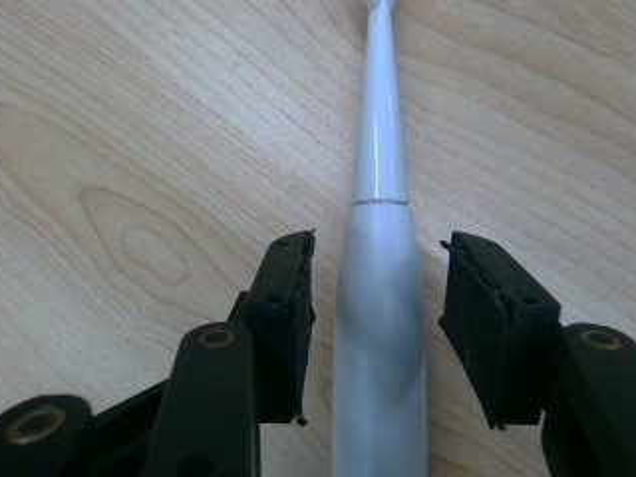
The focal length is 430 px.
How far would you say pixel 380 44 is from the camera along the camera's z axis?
126 mm

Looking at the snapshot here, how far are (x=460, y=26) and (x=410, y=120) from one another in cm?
3.3

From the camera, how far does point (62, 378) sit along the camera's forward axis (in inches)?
5.46

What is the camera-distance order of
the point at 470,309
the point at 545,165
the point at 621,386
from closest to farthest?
the point at 621,386 → the point at 470,309 → the point at 545,165

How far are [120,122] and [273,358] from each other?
106 millimetres

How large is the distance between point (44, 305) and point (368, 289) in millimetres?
110

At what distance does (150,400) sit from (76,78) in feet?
0.403

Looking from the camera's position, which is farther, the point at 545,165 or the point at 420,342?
the point at 545,165

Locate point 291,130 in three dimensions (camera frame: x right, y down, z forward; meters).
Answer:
(-0.008, -0.034, 0.135)

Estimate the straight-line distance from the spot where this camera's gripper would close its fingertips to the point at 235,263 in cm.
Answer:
4.7

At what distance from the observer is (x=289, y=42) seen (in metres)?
0.137

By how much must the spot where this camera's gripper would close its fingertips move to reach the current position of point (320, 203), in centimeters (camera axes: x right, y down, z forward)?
(-1.4, -1.7, 2.1)

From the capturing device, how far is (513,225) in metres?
0.124

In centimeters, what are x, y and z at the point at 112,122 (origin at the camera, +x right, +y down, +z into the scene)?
(-6.6, -3.8, 14.3)

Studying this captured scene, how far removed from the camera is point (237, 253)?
0.442ft

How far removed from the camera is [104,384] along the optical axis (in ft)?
0.449

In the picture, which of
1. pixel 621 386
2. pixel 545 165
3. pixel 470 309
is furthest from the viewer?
pixel 545 165

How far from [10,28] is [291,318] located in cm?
15.1

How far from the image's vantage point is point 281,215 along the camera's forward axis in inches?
5.27

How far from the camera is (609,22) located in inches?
4.92

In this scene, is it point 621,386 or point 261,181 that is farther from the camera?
point 261,181

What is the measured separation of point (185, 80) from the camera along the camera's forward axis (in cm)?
14.1

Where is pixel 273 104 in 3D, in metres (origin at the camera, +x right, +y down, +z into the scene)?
(-0.014, -0.042, 0.137)

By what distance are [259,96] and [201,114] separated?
0.019 m

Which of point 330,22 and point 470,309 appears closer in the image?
point 470,309

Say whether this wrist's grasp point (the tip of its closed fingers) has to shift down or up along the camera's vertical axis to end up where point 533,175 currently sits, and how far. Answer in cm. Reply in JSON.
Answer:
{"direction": "up", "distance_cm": 2.5}

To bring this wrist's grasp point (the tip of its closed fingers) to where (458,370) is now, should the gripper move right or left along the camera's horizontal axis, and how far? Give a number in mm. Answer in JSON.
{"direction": "right", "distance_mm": 25}
